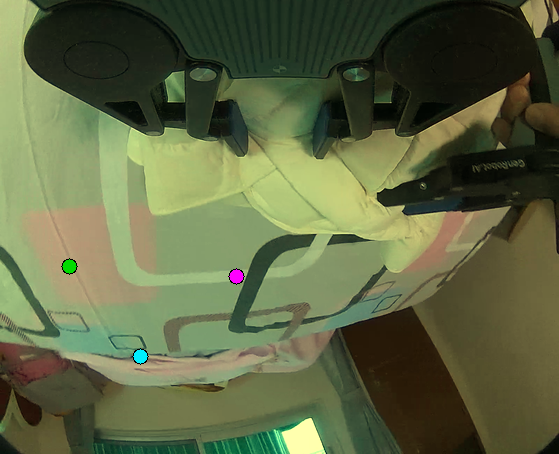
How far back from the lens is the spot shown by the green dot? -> 7.5 inches
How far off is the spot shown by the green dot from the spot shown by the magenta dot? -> 7.0 inches
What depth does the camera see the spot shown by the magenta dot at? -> 10.6 inches
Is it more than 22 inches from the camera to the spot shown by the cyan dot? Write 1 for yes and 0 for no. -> 0
